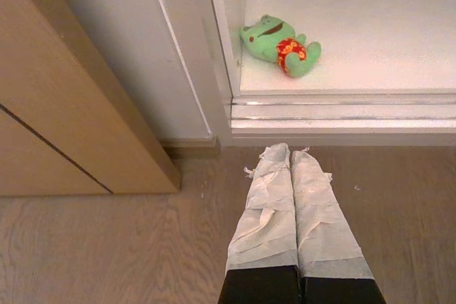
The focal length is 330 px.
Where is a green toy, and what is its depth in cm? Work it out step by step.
Location: (274, 43)
Endpoints: (247, 26), (313, 65)
Apparent span = √((313 − 247)² + (65 − 26)²) = 77 px
Physical span ≈ 18.0 cm
Distance from the camera = focal length × physical span / apparent span = 330 × 18.0 / 77 = 77.1 cm
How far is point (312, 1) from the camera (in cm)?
89.8
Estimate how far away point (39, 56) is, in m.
0.375
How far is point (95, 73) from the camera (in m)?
0.415
